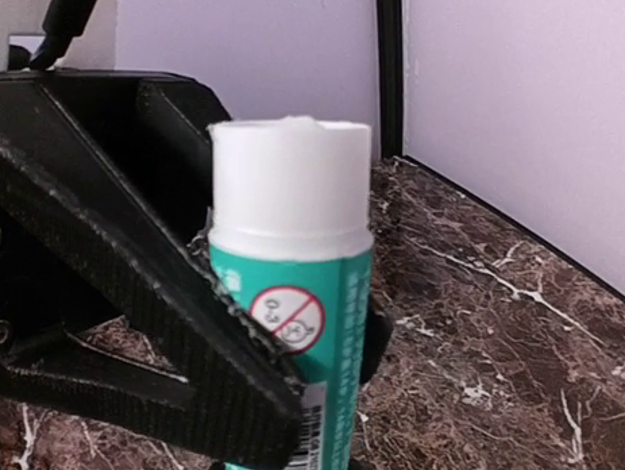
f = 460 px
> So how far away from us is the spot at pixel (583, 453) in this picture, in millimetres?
It's about 349 millimetres away.
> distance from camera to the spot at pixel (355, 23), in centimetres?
It's roughly 66.3 centimetres from the lens.
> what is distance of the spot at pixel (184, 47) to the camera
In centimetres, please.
That's 53.4 centimetres.
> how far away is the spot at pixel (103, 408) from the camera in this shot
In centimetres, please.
6.8 centimetres from the camera.
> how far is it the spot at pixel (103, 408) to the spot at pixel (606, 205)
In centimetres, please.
I get 58.0 centimetres.
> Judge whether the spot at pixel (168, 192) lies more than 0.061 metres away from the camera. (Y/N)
Y
